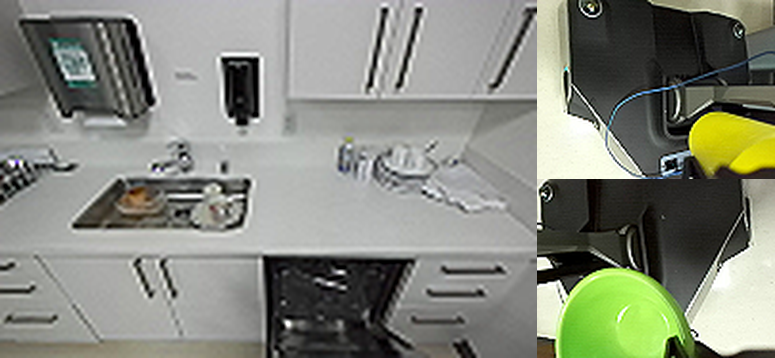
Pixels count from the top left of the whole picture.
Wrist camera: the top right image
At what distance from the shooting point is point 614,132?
430mm

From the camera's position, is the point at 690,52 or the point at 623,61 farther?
the point at 690,52

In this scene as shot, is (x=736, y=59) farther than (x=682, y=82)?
Yes

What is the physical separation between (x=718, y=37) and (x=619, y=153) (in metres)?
0.52

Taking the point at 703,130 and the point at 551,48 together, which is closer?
the point at 703,130

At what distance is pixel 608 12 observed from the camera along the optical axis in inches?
18.14

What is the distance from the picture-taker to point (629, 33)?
47.6 cm

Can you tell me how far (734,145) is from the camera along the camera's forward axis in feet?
0.46

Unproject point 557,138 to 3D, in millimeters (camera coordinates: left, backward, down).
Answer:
(372, -673, 183)

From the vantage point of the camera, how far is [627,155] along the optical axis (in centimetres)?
43.7

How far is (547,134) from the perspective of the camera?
2.170 ft

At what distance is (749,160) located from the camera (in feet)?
0.43

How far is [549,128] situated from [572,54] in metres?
0.39

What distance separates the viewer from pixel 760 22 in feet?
3.84

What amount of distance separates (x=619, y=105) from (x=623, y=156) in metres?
0.15

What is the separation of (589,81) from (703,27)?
0.42 metres

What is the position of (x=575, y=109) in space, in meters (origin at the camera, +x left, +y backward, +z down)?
(0.204, -0.456, 0.051)
